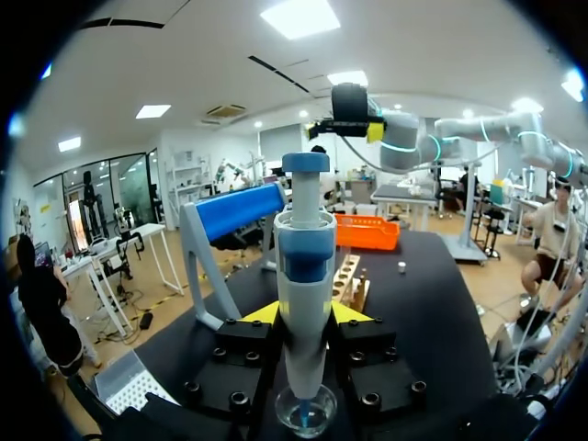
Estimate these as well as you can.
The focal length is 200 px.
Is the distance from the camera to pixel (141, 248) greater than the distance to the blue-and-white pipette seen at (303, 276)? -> Yes
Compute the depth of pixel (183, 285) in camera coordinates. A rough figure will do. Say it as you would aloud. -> Six feet
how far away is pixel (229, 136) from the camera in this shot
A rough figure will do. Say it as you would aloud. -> Seventeen feet
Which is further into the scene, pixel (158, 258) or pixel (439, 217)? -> Pixel (439, 217)
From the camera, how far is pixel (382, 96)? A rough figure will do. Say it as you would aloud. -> Ten feet
